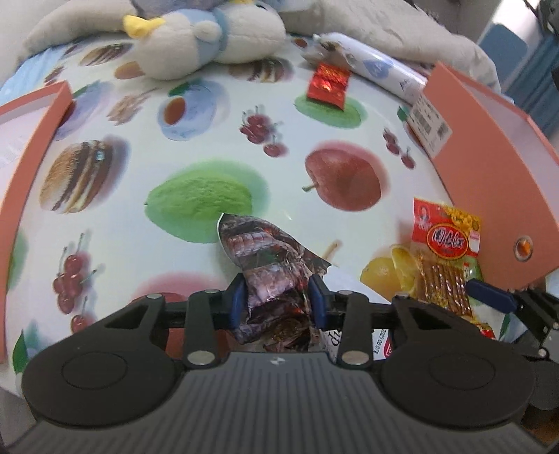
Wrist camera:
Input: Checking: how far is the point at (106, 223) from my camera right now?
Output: 18.4cm
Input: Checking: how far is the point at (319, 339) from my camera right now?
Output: 11.9cm
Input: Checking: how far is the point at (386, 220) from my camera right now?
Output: 24.1cm
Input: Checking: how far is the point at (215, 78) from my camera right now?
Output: 31.6cm
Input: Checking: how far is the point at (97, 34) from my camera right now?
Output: 36.0cm
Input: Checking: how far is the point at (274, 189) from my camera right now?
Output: 23.4cm
